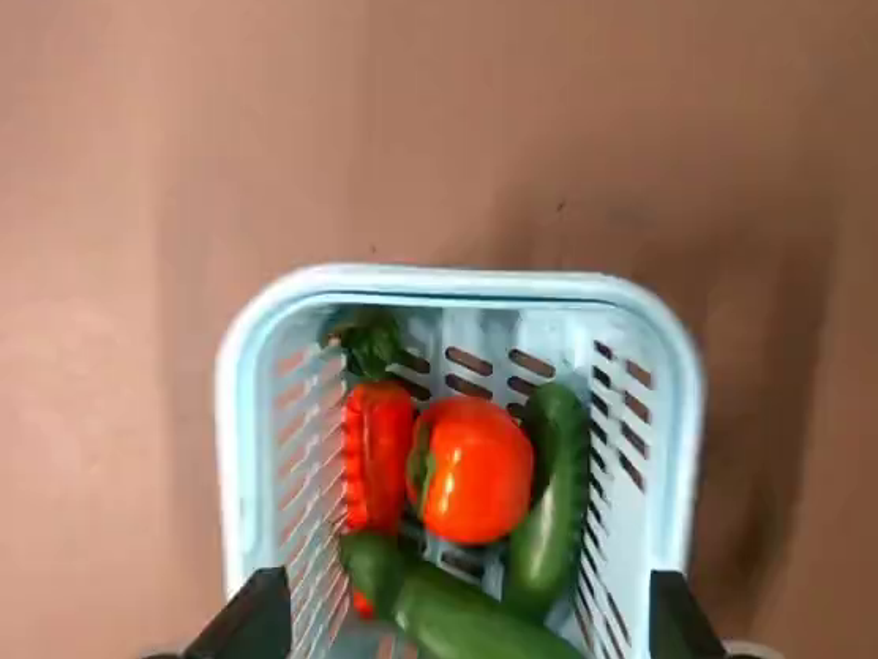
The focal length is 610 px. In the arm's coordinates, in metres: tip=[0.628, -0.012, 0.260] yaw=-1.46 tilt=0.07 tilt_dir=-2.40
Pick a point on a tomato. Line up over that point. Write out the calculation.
Tomato: pixel (471, 454)
Where the gripper would land: (479, 378)
Error right in the picture ~ -0.004 m
Error up in the picture ~ -0.030 m
Picture right, in the arm's axes = (cos(yaw), sin(yaw)) = (cos(-1.46), sin(-1.46)) = (0.111, -0.994)
Picture up, in the arm's axes = (-sin(yaw), cos(yaw)) = (0.994, 0.111)
Move = error right * picture right + error up * picture up = -0.004 * (0.111, -0.994) + (-0.030) * (0.994, 0.111) = (-0.030, 0.001) m
Goal = tip + move = (0.628, -0.012) + (-0.030, 0.001) = (0.598, -0.011) m
Distance to move = sqrt((-0.030)**2 + 0.001**2) = 0.030 m
Already lined up (within 0.02 m)? 0.030 >= 0.02, so no
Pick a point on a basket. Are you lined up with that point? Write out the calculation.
Basket: pixel (490, 334)
Where the gripper would land: (479, 378)
Error right in the picture ~ 0.008 m
Error up in the picture ~ 0.029 m
Picture right, in the arm's axes = (cos(yaw), sin(yaw)) = (cos(-1.46), sin(-1.46)) = (0.111, -0.994)
Picture up, in the arm's axes = (-sin(yaw), cos(yaw)) = (0.994, 0.111)
Move = error right * picture right + error up * picture up = 0.008 * (0.111, -0.994) + 0.029 * (0.994, 0.111) = (0.030, -0.005) m
Goal = tip + move = (0.628, -0.012) + (0.030, -0.005) = (0.658, -0.017) m
Distance to move = sqrt(0.030**2 + (-0.005)**2) = 0.030 m
Lined up (within 0.02 m)? 0.030 >= 0.02, so no
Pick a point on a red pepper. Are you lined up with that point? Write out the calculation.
Red pepper: pixel (376, 406)
Where the gripper would land: (479, 378)
Error right in the picture ~ -0.061 m
Error up in the picture ~ -0.009 m
Picture right, in the arm's axes = (cos(yaw), sin(yaw)) = (cos(-1.46), sin(-1.46)) = (0.111, -0.994)
Picture up, in the arm's axes = (-sin(yaw), cos(yaw)) = (0.994, 0.111)
Move = error right * picture right + error up * picture up = -0.061 * (0.111, -0.994) + (-0.009) * (0.994, 0.111) = (-0.016, 0.060) m
Goal = tip + move = (0.628, -0.012) + (-0.016, 0.060) = (0.612, 0.048) m
Distance to move = sqrt((-0.016)**2 + 0.060**2) = 0.062 m
Lined up (within 0.02 m)? 0.062 >= 0.02, so no
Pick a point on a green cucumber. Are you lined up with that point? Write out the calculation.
Green cucumber: pixel (507, 655)
Where the gripper would land: (479, 378)
Error right in the picture ~ 0.014 m
Error up in the picture ~ -0.147 m
Picture right, in the arm's axes = (cos(yaw), sin(yaw)) = (cos(-1.46), sin(-1.46)) = (0.111, -0.994)
Picture up, in the arm's axes = (-sin(yaw), cos(yaw)) = (0.994, 0.111)
Move = error right * picture right + error up * picture up = 0.014 * (0.111, -0.994) + (-0.147) * (0.994, 0.111) = (-0.145, -0.030) m
Goal = tip + move = (0.628, -0.012) + (-0.145, -0.030) = (0.483, -0.042) m
Distance to move = sqrt((-0.145)**2 + (-0.030)**2) = 0.148 m
Lined up (within 0.02 m)? 0.148 >= 0.02, so no
